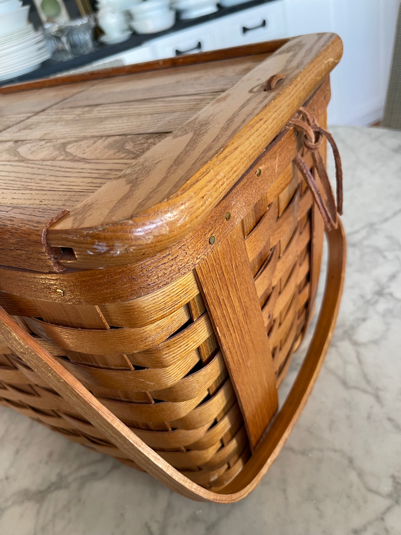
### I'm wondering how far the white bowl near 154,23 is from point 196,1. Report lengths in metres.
0.20

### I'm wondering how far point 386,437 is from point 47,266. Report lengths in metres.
0.75

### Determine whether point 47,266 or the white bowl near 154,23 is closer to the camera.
point 47,266

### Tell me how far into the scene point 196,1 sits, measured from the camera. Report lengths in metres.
2.35

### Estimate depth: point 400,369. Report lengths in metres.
1.34

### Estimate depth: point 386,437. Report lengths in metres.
1.27

